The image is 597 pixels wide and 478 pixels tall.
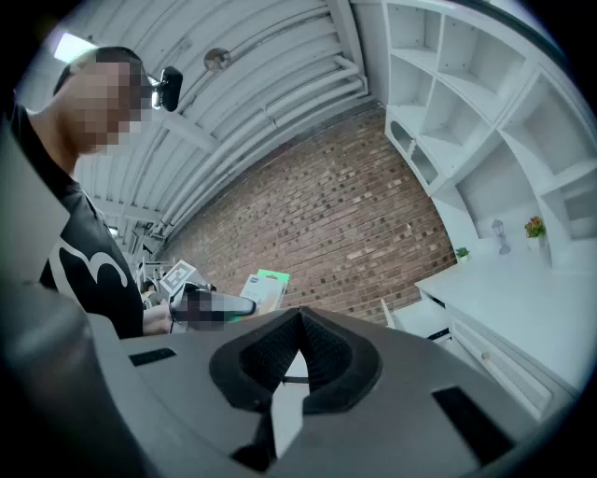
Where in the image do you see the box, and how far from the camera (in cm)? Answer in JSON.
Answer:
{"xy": [263, 288], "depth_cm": 23.5}

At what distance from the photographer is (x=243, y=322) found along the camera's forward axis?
79 mm

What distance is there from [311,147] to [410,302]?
1.696m

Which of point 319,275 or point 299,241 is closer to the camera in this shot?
point 319,275

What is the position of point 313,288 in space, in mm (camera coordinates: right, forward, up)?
(126, 1180, -442)

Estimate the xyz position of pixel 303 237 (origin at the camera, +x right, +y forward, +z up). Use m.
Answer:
(0.038, 1.267, 0.003)

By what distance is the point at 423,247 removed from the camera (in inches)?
34.05

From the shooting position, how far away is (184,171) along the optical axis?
163.0 cm

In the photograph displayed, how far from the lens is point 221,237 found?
1.730 m

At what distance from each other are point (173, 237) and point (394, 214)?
12.348 feet

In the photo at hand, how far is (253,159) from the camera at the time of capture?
160.1 cm

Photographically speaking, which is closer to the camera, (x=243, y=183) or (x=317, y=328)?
(x=317, y=328)

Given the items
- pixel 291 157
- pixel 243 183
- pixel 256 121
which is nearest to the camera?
pixel 256 121

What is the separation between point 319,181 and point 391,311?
4.147ft

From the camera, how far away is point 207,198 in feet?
6.354

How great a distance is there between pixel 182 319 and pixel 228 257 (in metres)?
1.631

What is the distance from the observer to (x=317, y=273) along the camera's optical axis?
1.183m

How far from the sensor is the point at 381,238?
100.7 cm
